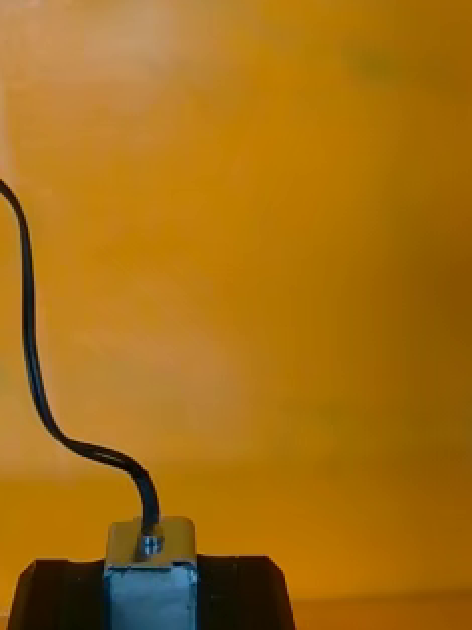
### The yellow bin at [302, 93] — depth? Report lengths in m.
Around 0.198 m

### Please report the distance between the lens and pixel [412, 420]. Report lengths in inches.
Around 9.5 in

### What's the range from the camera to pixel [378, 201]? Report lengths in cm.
Around 21.2 cm

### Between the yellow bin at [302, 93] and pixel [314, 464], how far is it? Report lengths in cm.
Around 11.1 cm

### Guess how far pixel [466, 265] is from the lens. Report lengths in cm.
Around 22.0 cm

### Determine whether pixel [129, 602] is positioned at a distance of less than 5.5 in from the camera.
Yep

